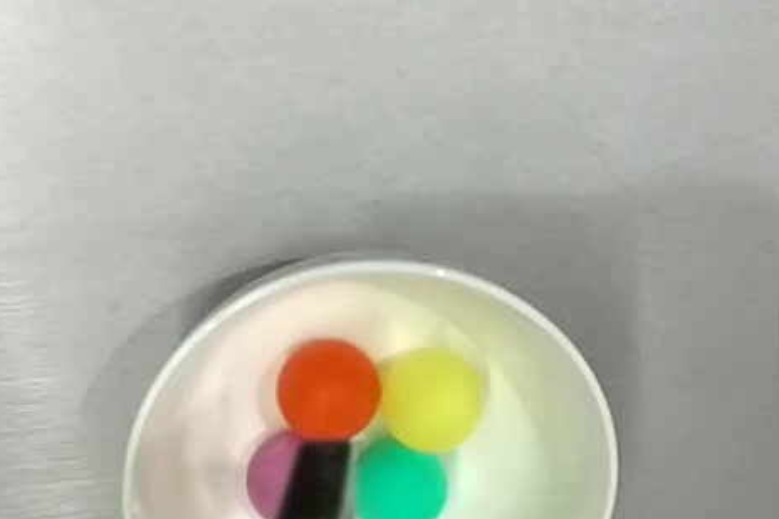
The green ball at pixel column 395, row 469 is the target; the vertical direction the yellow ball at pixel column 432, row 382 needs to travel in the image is down.
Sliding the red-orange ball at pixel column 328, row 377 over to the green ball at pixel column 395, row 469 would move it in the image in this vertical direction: down.
